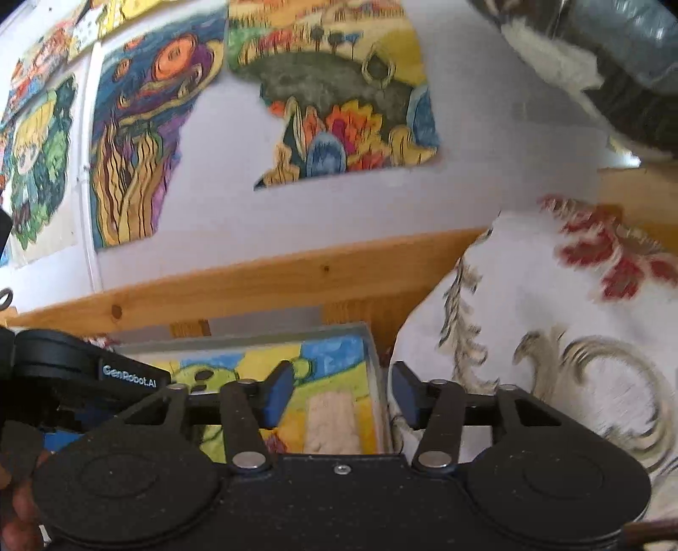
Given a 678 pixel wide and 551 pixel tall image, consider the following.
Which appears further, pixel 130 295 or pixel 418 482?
pixel 130 295

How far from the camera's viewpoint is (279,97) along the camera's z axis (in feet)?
1.157

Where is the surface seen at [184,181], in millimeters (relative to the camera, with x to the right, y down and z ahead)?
(-218, -151, 376)

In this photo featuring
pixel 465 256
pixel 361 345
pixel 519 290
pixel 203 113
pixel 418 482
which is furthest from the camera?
pixel 203 113

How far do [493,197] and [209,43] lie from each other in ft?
1.545

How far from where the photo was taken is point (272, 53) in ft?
1.101

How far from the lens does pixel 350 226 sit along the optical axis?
1.271ft

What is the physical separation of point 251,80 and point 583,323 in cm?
44.8

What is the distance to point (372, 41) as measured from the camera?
331 millimetres

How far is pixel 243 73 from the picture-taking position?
1.126ft

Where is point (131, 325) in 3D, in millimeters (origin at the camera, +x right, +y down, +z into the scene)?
(-275, 44, 344)

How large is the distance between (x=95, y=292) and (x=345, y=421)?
1.533 ft

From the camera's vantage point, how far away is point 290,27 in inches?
12.90

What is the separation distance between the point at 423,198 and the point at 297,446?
31.6 centimetres

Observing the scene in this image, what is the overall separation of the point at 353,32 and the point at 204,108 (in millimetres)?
232

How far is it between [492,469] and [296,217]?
0.371 metres

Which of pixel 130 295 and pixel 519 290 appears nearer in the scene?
pixel 519 290

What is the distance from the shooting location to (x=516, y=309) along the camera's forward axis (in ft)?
0.583

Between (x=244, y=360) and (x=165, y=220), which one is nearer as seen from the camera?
(x=244, y=360)

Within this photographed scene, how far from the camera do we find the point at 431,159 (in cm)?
36.8

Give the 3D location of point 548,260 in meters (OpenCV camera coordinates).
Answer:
(0.131, -0.020, 0.170)

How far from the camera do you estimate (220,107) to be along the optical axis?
355mm

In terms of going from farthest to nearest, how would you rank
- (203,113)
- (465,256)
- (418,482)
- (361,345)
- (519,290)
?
(203,113) → (361,345) → (465,256) → (519,290) → (418,482)
